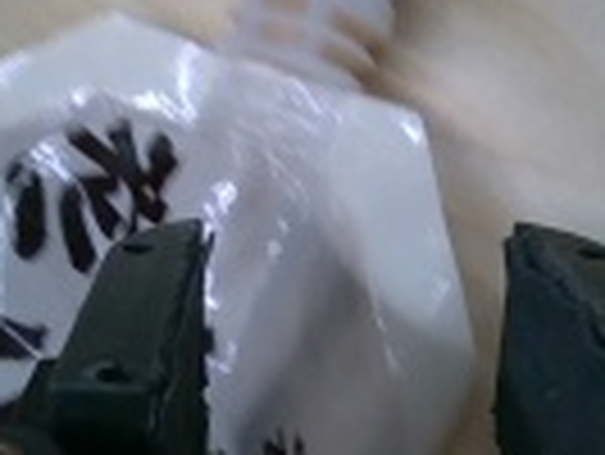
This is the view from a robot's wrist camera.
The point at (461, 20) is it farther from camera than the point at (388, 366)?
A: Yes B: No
A
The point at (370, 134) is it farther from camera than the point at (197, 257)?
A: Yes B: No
A
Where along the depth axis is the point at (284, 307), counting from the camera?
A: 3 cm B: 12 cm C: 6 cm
B
